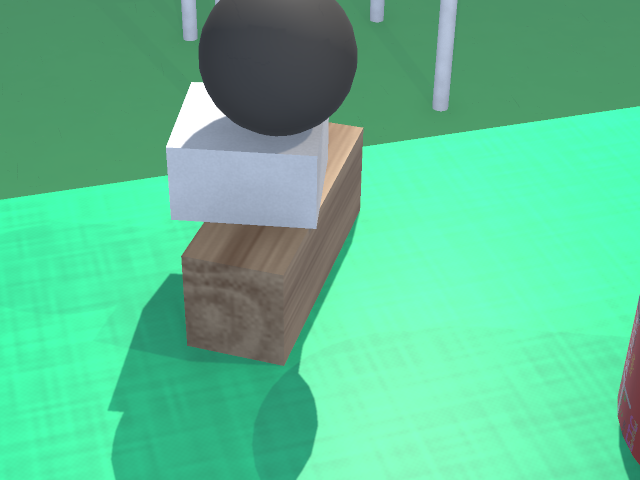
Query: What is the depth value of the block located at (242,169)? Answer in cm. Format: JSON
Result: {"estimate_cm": 31.8}
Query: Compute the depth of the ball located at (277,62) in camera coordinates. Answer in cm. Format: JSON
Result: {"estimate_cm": 29.4}
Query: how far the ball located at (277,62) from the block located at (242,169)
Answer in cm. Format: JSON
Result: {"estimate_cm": 3.7}
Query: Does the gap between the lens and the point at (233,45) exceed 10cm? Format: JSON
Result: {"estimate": true}
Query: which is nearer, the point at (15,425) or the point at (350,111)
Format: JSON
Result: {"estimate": "point at (15,425)"}
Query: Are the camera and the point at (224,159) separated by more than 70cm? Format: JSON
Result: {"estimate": false}
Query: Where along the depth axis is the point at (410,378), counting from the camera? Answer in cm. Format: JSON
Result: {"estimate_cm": 32.4}
